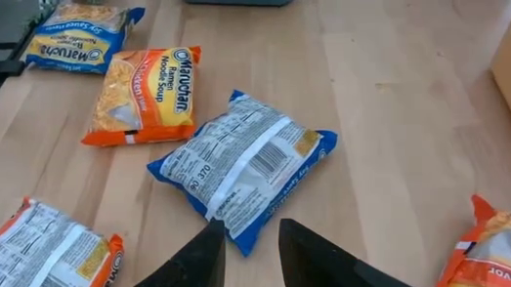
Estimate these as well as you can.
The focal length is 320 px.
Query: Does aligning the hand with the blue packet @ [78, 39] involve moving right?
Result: No
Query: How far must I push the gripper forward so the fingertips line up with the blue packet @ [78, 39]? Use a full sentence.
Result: The fingertips would draw even with the blue packet @ [78, 39] after a forward move of 342 mm.
